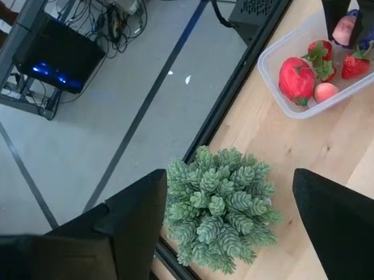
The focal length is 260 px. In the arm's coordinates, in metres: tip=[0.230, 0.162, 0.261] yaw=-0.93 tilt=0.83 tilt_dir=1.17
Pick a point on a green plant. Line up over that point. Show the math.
Green plant: pixel (219, 207)
Where the gripper would land: (320, 214)
Offset right in the image: about -0.081 m
Offset up in the image: about 0.004 m
Image right, in the arm's axes = (cos(yaw), sin(yaw)) = (cos(-0.93), sin(-0.93)) = (0.598, -0.802)
Image up, in the arm's axes = (-sin(yaw), cos(yaw)) = (0.802, 0.598)
Move = offset right * image right + offset up * image up = -0.081 * (0.598, -0.802) + 0.004 * (0.802, 0.598) = (-0.045, 0.067) m
New position = tip + move = (0.230, 0.162) + (-0.045, 0.067) = (0.185, 0.229) m
Length of the move = sqrt((-0.045)^2 + 0.067^2) = 0.081 m
Already lined up (within 0.02 m)? 0.081 >= 0.02, so no
